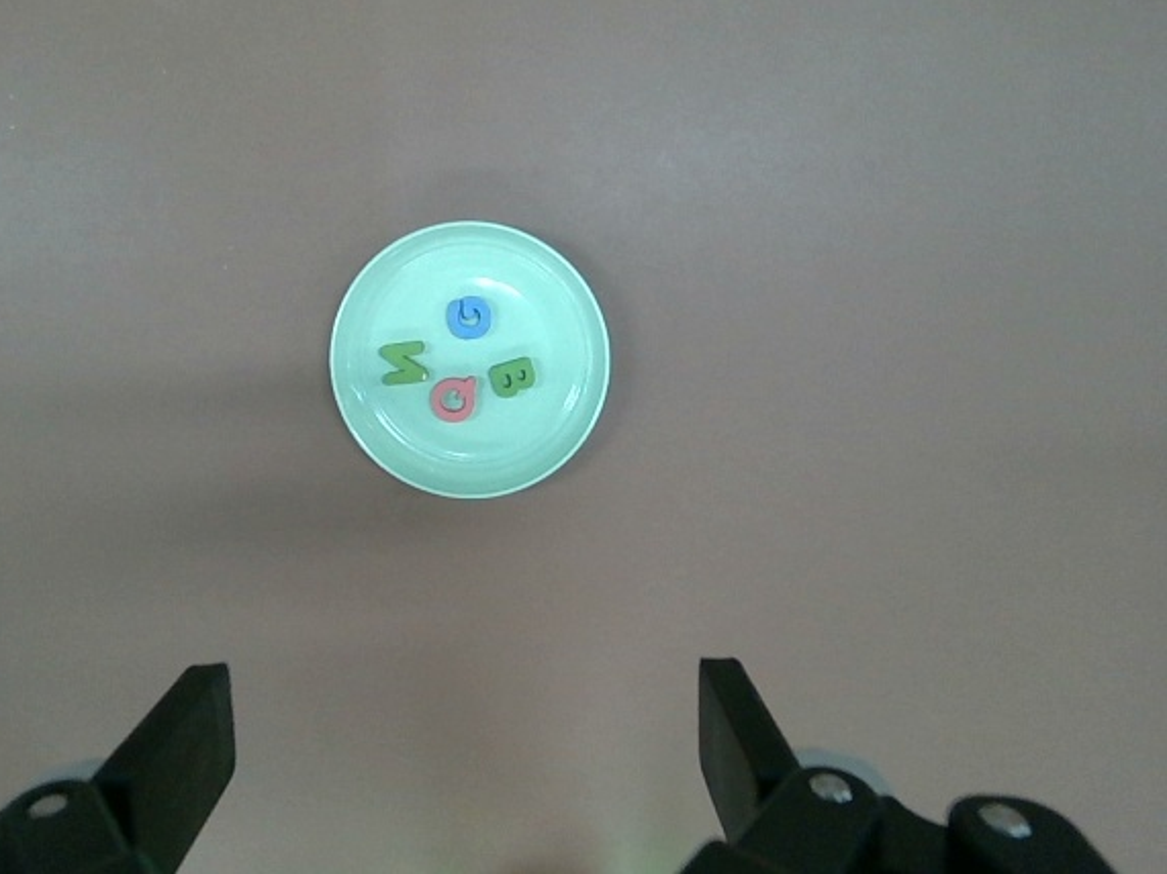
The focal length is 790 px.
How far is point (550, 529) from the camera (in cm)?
61.1
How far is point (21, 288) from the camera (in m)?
0.58
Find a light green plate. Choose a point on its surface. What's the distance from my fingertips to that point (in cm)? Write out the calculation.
Where the fingertips would meet: at (465, 674), depth ≈ 16.4 cm
Light green plate: at (469, 337), depth ≈ 58.1 cm
Forward = object depth - fingertip depth = 58.1 - 16.4 = 41.7 cm
Right of the fingertips ≈ -2.5 cm
Down from the fingertips ≈ -9.6 cm
Distance = sqrt(forward^2 + right^2 + down^2) = sqrt(41.7^2 + (-2.5)^2 + (-9.6)^2) = 42.9 cm
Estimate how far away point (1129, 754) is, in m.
0.63
